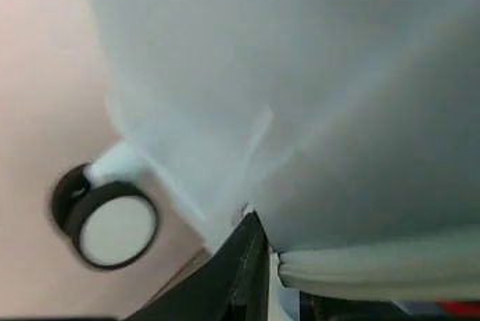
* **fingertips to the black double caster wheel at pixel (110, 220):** 22.3cm.
